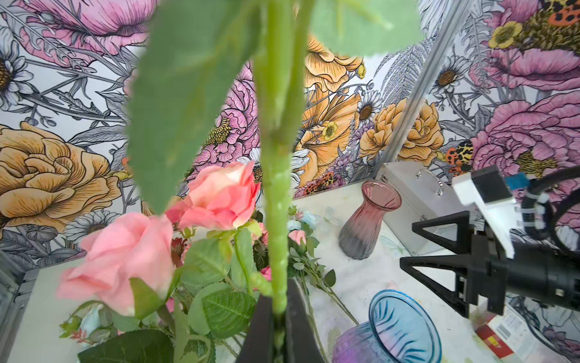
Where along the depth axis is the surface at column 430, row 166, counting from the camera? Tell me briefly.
The distance from the camera to the surface at column 430, row 166 is 32.4 in.
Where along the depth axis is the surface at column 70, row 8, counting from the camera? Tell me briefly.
The distance from the camera to the surface at column 70, row 8 is 11.9 in.
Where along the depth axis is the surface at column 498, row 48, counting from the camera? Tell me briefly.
The distance from the camera to the surface at column 498, row 48 is 23.4 in.
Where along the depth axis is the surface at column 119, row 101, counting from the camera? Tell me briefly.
The distance from the camera to the surface at column 119, row 101 is 15.7 in.
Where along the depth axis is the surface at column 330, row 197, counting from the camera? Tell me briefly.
The distance from the camera to the surface at column 330, row 197 is 33.9 in.
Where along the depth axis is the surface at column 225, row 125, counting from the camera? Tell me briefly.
The distance from the camera to the surface at column 225, row 125 is 20.9 in.
